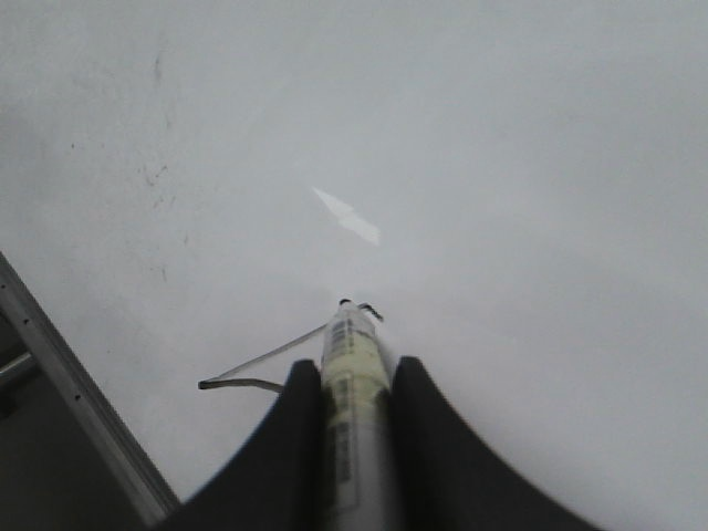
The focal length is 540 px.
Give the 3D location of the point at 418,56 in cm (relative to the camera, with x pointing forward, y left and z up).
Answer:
(18.7, -2.1, 6.8)

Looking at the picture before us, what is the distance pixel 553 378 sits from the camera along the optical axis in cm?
15.8

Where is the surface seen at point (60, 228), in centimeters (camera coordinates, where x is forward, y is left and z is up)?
(29.4, 16.0, 1.4)

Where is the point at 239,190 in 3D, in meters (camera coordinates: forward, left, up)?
(0.228, 0.050, 0.027)

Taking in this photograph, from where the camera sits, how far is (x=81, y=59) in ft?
0.967

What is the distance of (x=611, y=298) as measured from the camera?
152mm

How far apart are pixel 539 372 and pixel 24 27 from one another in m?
0.352

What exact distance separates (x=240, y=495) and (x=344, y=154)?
14.9 centimetres

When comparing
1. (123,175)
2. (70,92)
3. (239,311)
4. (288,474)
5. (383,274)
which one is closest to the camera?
(288,474)

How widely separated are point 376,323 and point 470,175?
6.0 cm

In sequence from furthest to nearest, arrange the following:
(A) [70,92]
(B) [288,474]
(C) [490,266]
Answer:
(A) [70,92] > (C) [490,266] > (B) [288,474]

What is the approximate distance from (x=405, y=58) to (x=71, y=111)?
0.203 meters

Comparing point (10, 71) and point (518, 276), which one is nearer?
point (518, 276)

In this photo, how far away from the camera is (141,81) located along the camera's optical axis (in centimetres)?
26.7

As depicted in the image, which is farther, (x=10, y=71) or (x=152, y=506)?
(x=10, y=71)

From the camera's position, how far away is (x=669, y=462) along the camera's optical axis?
0.466 feet

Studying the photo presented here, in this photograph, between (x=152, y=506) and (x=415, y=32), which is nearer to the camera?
(x=415, y=32)

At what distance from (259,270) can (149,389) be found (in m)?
0.081

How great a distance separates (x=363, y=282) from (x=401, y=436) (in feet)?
0.344

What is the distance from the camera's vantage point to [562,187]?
0.160 m

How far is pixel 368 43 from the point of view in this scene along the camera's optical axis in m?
0.198

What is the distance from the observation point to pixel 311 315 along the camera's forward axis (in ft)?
0.672

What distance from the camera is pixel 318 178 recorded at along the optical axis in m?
0.206
